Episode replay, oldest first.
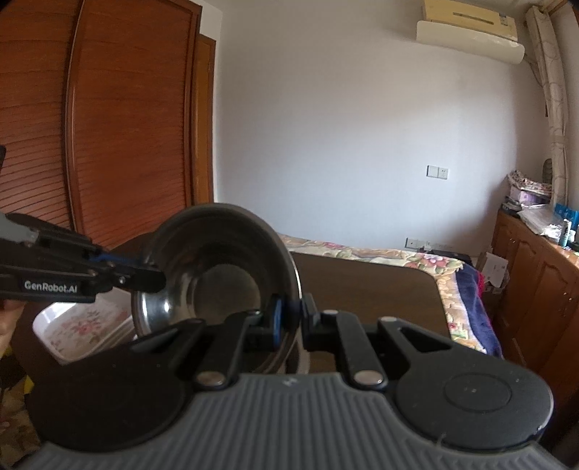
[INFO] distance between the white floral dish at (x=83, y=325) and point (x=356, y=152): 1.9 m
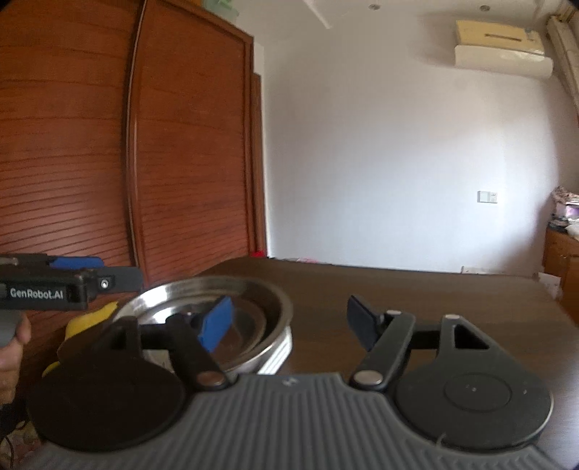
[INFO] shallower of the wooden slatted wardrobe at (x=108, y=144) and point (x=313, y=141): the wooden slatted wardrobe at (x=108, y=144)
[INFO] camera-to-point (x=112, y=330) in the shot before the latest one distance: 0.3 m
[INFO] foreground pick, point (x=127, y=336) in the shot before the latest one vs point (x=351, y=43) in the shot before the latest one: point (x=127, y=336) in the shot before the latest one
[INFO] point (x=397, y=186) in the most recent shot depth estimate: 1.9 m
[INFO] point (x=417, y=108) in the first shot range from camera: 1.6 m
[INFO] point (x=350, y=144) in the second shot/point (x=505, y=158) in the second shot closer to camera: point (x=505, y=158) in the second shot
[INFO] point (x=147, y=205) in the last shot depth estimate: 0.8 m
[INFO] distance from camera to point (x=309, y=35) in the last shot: 1.9 m
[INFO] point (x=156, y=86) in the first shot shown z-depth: 0.9 m
